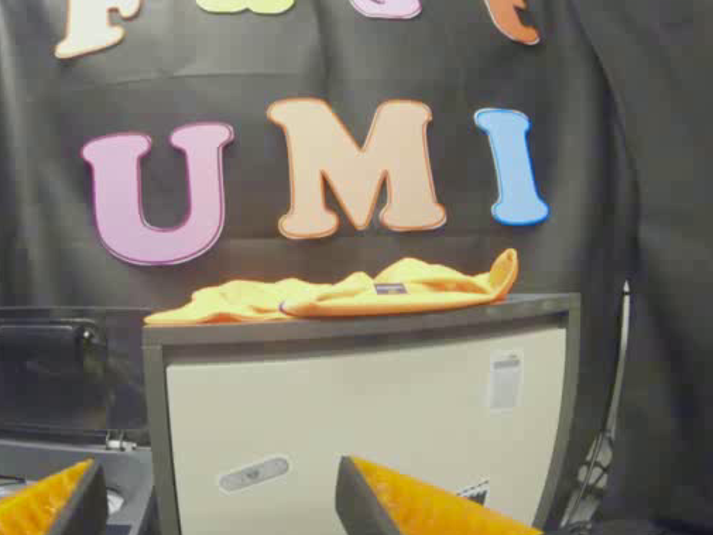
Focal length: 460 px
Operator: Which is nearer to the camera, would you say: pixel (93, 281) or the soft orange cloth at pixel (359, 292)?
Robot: The soft orange cloth at pixel (359, 292).
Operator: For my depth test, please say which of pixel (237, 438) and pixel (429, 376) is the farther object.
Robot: Pixel (429, 376).
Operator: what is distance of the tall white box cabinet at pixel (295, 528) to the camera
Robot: 0.319 m.
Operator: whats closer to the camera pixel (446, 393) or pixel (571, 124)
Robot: Pixel (446, 393).
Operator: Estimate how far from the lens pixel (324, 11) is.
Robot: 0.891 m.
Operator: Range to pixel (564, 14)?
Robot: 1.105 m.
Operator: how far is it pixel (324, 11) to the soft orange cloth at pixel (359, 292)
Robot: 0.855 m.
